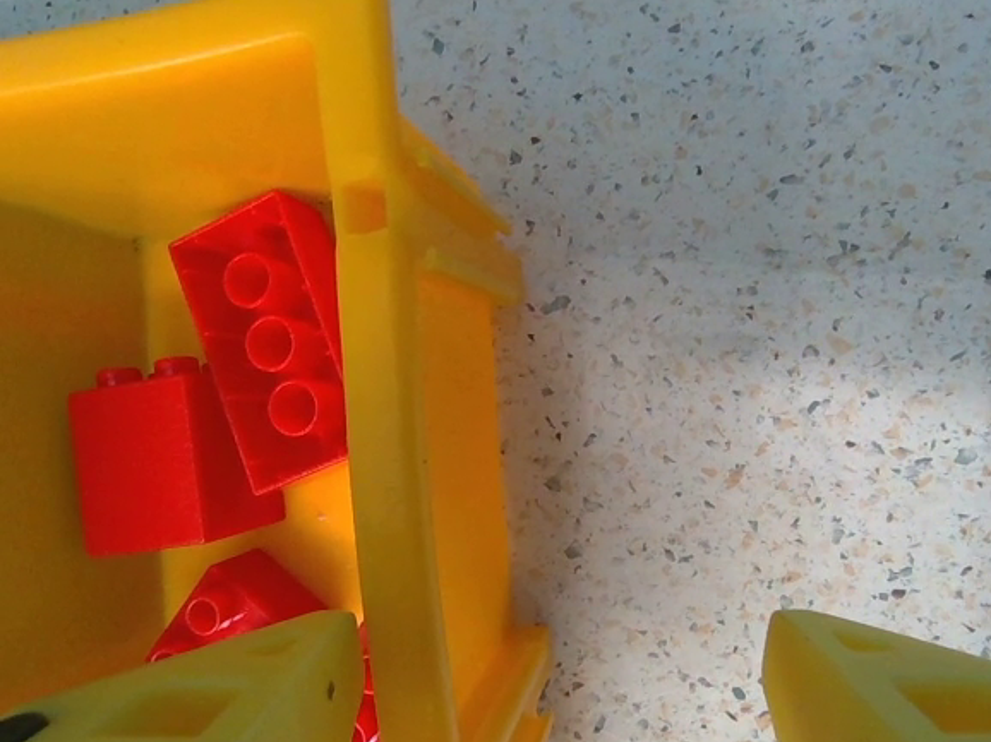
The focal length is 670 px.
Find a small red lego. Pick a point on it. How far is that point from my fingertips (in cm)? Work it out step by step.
Where the fingertips would meet: pixel (561, 643), depth ≈ 9.3 cm
Small red lego: pixel (162, 480), depth ≈ 14.8 cm
Ahead = object depth - fingertip depth = 14.8 - 9.3 = 5.5 cm
Right of the fingertips ≈ -8.8 cm
Down from the fingertips ≈ -1.5 cm
Straight-line distance = √(ahead² + right² + down²) = √(5.5² + (-8.8)² + (-1.5)²) = 10.5 cm
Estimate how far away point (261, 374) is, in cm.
15.7
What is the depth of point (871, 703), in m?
0.065
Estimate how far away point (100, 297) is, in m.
0.171
